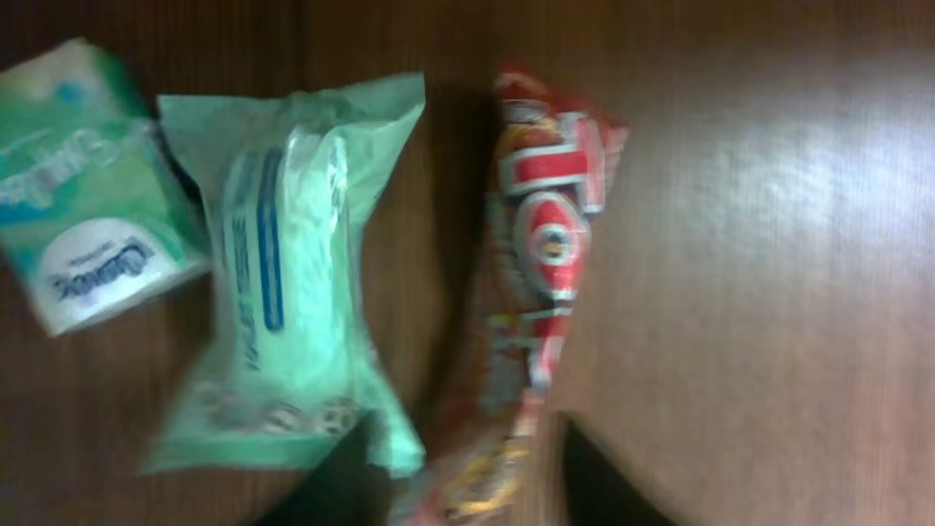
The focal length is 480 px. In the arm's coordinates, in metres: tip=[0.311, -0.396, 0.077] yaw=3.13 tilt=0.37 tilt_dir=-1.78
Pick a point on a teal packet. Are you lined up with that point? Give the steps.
Teal packet: at (102, 235)
Going straight down, the gripper lands at: (446, 336)
Error right in the picture ≈ -0.100 m
Error up in the picture ≈ 0.039 m
Picture right, in the arm's axes = (cos(yaw), sin(yaw)) = (cos(3.13), sin(3.13)) = (-1.000, 0.012)
Picture up, in the arm's axes = (-sin(yaw), cos(yaw)) = (-0.012, -1.000)
Move = error right × picture right + error up × picture up = -0.100 × (-1.000, 0.012) + 0.039 × (-0.012, -1.000) = (0.100, -0.040) m
Target = tip + move = (0.311, -0.396) + (0.100, -0.040) = (0.411, -0.436) m
Length of the move = √(0.100² + (-0.040)²) = 0.108 m
Lined up (within 0.02 m)? 0.108 ≥ 0.02, so no
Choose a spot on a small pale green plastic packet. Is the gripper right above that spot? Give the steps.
Small pale green plastic packet: at (287, 158)
Going straight down, the gripper lands at: (446, 336)
Error right in the picture ≈ -0.043 m
Error up in the picture ≈ 0.060 m
Picture right, in the arm's axes = (cos(yaw), sin(yaw)) = (cos(3.13), sin(3.13)) = (-1.000, 0.012)
Picture up, in the arm's axes = (-sin(yaw), cos(yaw)) = (-0.012, -1.000)
Move = error right × picture right + error up × picture up = -0.043 × (-1.000, 0.012) + 0.060 × (-0.012, -1.000) = (0.042, -0.061) m
Target = tip + move = (0.311, -0.396) + (0.042, -0.061) = (0.353, -0.457) m
Length of the move = √(0.042² + (-0.061)²) = 0.074 m
Lined up (within 0.02 m)? 0.074 ≥ 0.02, so no
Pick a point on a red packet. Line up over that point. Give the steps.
Red packet: at (560, 145)
Going straight down, the gripper lands at: (446, 336)
Error right in the picture ≈ 0.031 m
Error up in the picture ≈ 0.065 m
Picture right, in the arm's axes = (cos(yaw), sin(yaw)) = (cos(3.13), sin(3.13)) = (-1.000, 0.012)
Picture up, in the arm's axes = (-sin(yaw), cos(yaw)) = (-0.012, -1.000)
Move = error right × picture right + error up × picture up = 0.031 × (-1.000, 0.012) + 0.065 × (-0.012, -1.000) = (-0.032, -0.065) m
Target = tip + move = (0.311, -0.396) + (-0.032, -0.065) = (0.279, -0.461) m
Length of the move = √((-0.032)² + (-0.065)²) = 0.072 m
Lined up before the move (within 0.02 m)? 0.072 ≥ 0.02, so no
